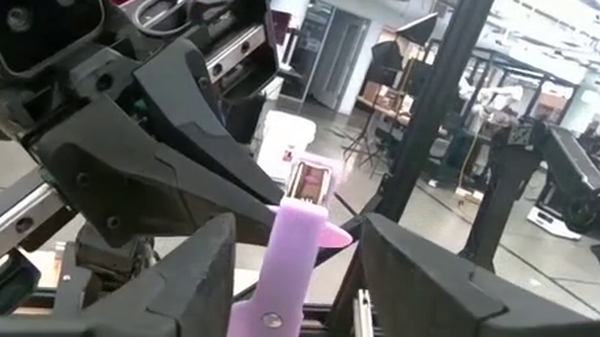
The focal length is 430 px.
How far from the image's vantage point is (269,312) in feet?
0.328

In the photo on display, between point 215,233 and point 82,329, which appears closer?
point 82,329

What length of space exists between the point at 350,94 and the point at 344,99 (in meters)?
0.104

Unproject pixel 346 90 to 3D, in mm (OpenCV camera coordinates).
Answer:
(571, -989, 5424)

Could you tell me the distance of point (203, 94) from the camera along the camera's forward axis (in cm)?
17.0

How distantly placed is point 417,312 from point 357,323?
630 millimetres

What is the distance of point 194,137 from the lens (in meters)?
0.143

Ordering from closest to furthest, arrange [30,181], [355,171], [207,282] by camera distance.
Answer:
[207,282] < [30,181] < [355,171]

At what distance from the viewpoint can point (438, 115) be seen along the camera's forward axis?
0.591 meters

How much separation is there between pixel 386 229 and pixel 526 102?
5870mm

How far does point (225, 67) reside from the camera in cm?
19.8

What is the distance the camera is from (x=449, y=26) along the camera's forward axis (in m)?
0.571

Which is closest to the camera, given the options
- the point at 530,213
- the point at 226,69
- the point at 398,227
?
the point at 398,227

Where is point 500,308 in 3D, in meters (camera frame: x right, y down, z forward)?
(0.029, 0.020, 0.064)

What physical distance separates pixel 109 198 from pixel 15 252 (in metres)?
0.047

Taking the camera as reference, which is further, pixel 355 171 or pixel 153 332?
pixel 355 171

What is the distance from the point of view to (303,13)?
16.856 feet

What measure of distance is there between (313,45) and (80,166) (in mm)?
5319

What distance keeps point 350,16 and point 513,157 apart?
4876mm

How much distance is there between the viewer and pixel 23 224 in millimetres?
146

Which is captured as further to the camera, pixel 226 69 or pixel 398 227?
pixel 226 69

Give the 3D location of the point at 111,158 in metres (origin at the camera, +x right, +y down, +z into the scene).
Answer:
(-0.063, -0.003, 0.136)

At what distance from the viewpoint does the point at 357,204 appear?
4.013 meters
